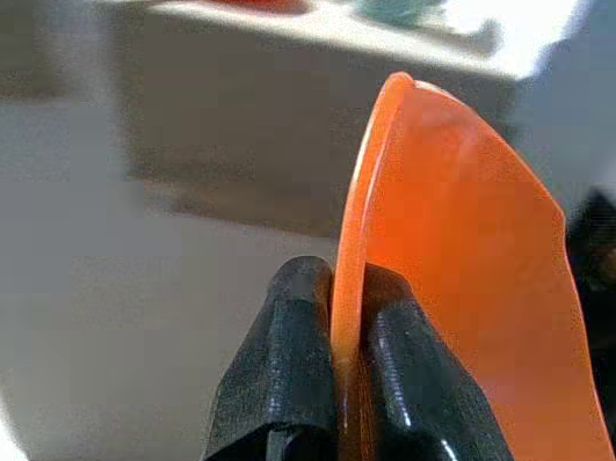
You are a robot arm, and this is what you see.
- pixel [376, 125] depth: 9.3 cm
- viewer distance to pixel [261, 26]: 32.3 cm
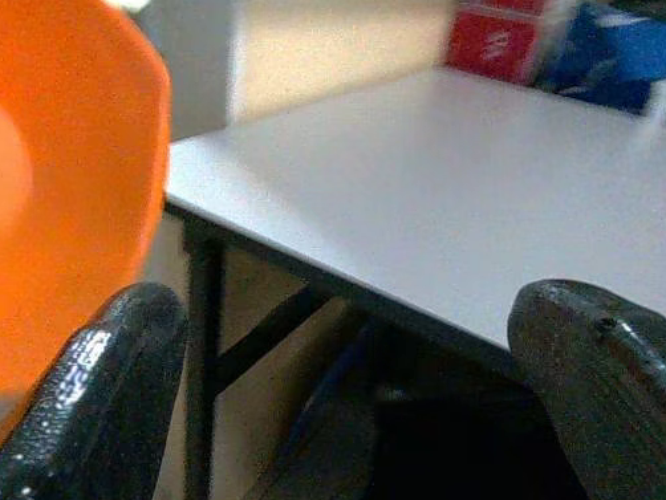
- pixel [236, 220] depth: 38.4 cm
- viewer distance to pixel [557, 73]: 88.0 cm
